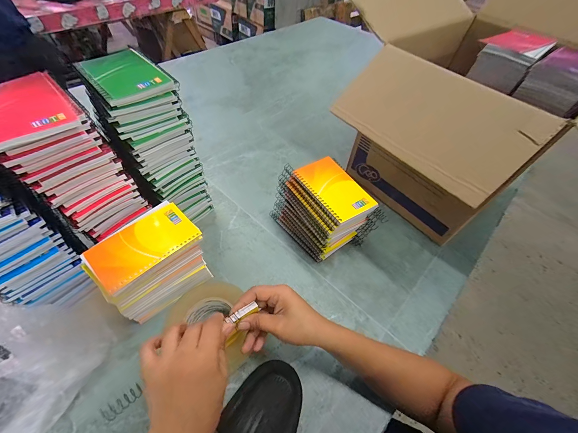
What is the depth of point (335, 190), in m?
0.414
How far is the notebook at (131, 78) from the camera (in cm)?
34.4
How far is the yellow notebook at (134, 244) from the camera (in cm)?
35.0
